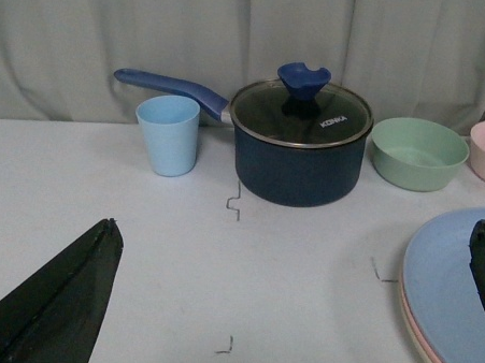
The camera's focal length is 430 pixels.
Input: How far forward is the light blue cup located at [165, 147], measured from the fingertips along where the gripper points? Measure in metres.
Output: 0.36
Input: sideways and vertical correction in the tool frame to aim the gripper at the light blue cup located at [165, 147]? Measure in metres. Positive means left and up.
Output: (+0.11, -0.21)
